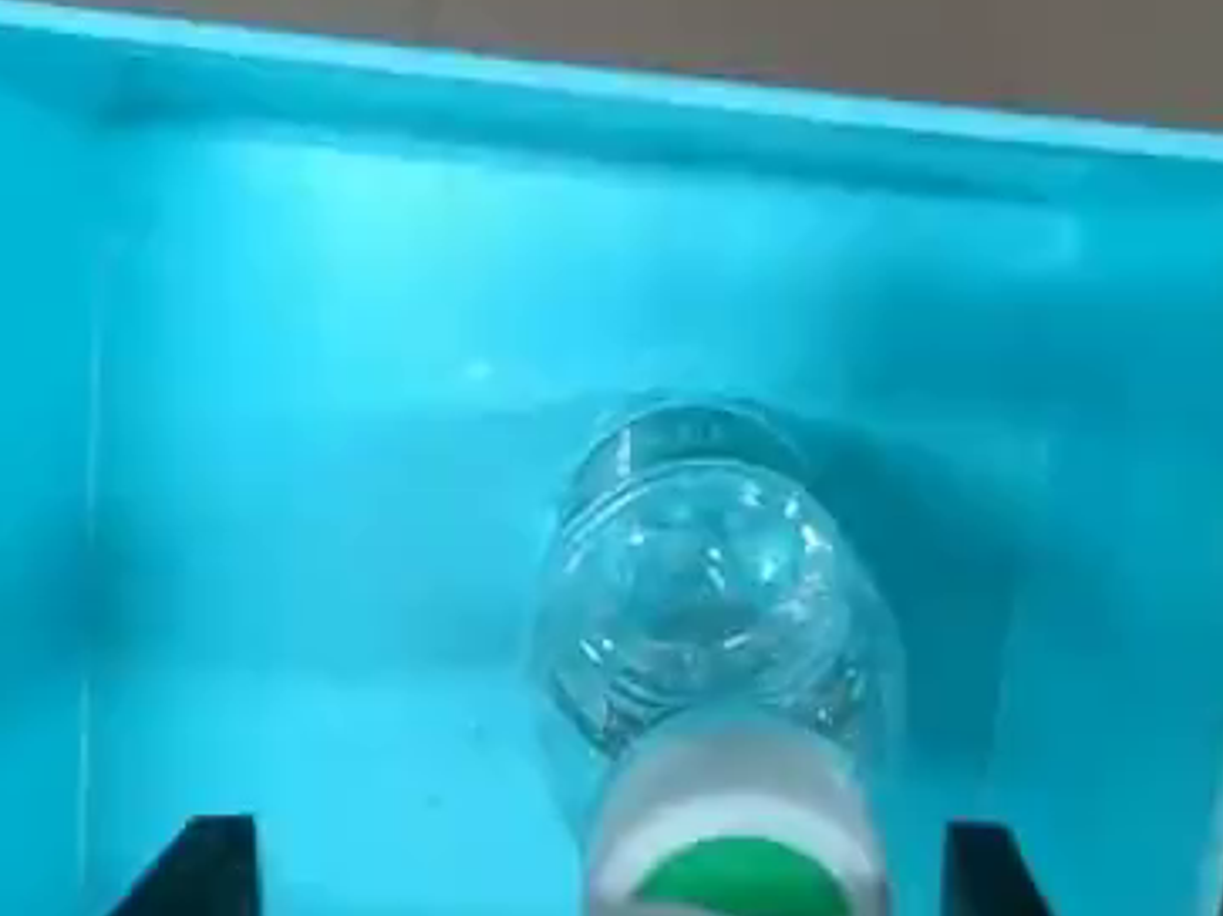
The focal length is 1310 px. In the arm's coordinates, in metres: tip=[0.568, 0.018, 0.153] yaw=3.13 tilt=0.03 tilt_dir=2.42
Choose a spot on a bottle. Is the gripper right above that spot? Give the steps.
Bottle: pixel (719, 648)
Going straight down, the gripper lands at: (607, 853)
Offset right in the picture ≈ 0.015 m
Offset up in the picture ≈ 0.017 m
Picture right, in the arm's axes = (cos(yaw), sin(yaw)) = (cos(3.13), sin(3.13)) = (-1.000, 0.012)
Picture up, in the arm's axes = (-sin(yaw), cos(yaw)) = (-0.012, -1.000)
Move = offset right × picture right + offset up × picture up = 0.015 × (-1.000, 0.012) + 0.017 × (-0.012, -1.000) = (-0.015, -0.017) m
New position = tip + move = (0.568, 0.018) + (-0.015, -0.017) = (0.553, 0.001) m
Length of the move = √((-0.015)² + (-0.017)²) = 0.023 m
Lined up (within 0.02 m)? 0.023 ≥ 0.02, so no
